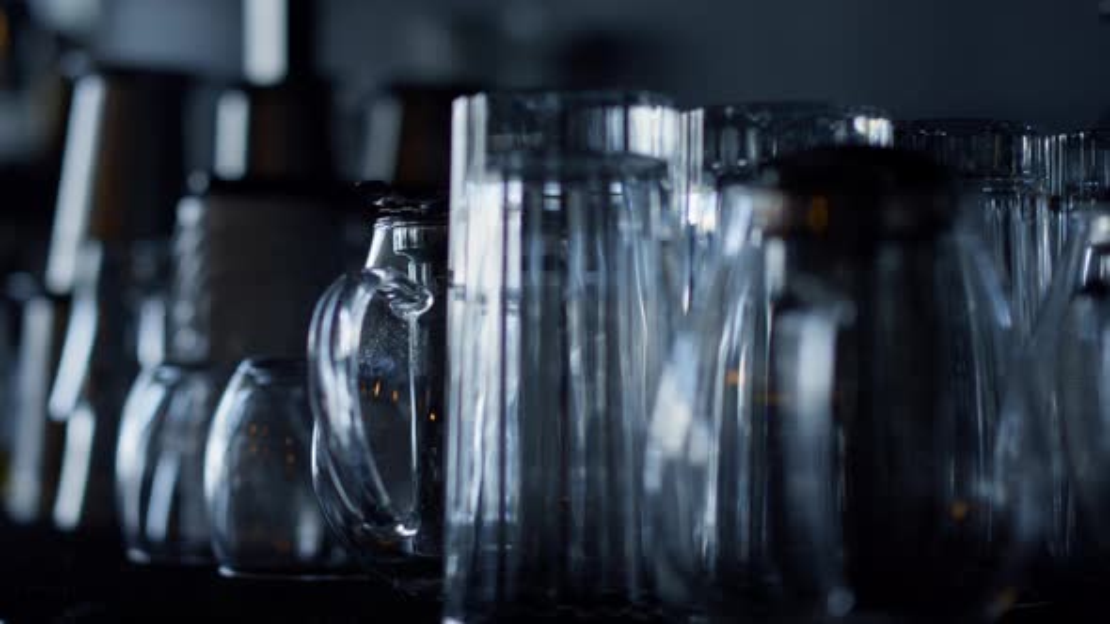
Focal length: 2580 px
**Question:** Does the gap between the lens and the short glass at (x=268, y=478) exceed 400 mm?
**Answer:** Yes

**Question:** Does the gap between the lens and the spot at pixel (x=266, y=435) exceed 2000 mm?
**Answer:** No

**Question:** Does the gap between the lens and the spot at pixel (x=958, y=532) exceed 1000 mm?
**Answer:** No

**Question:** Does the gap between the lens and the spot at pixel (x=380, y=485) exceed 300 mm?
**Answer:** Yes

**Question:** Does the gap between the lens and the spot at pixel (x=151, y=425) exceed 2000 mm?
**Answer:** No

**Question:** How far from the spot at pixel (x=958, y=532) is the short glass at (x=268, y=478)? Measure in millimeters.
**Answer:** ~351 mm

